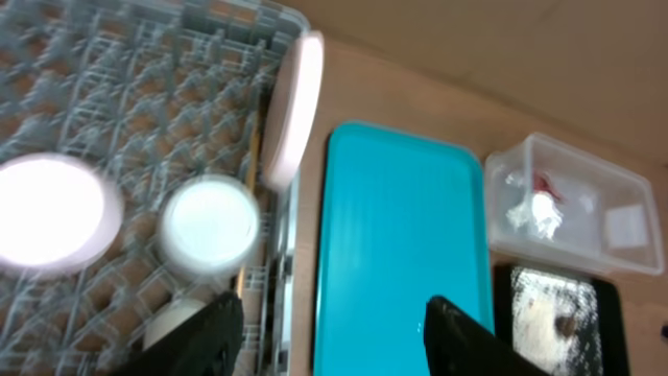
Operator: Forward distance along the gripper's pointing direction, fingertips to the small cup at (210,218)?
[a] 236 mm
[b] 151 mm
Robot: [a]
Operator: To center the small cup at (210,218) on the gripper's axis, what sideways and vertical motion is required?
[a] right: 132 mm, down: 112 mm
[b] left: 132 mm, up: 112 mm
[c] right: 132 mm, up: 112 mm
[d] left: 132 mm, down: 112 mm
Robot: [d]
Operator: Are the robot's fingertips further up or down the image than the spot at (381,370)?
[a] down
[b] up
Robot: [b]
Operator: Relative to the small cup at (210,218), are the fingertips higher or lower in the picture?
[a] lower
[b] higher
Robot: [a]
